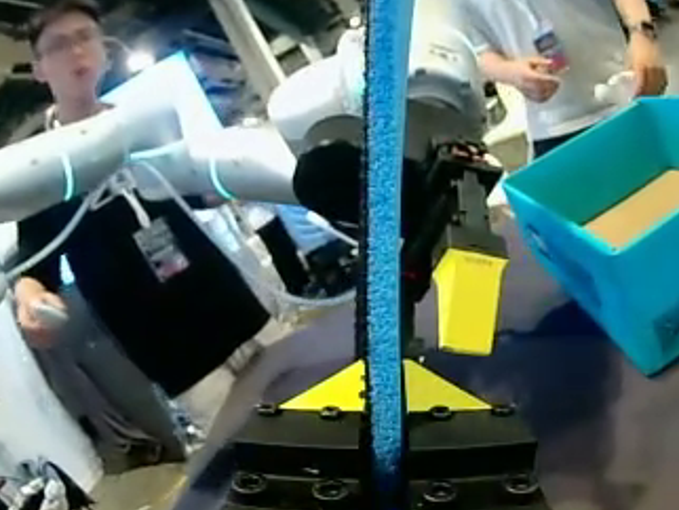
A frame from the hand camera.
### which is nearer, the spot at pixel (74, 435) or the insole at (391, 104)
the insole at (391, 104)

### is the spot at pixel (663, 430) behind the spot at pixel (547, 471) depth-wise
no

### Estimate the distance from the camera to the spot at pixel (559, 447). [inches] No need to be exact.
13 inches

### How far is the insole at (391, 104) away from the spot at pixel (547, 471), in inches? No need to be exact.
14 inches

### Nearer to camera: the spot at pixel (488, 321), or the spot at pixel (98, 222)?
the spot at pixel (488, 321)

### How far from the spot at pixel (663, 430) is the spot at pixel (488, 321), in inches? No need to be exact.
10 inches

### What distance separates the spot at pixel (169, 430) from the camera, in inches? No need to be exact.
98 inches

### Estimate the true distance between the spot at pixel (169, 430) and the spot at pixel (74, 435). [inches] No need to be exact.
36 inches

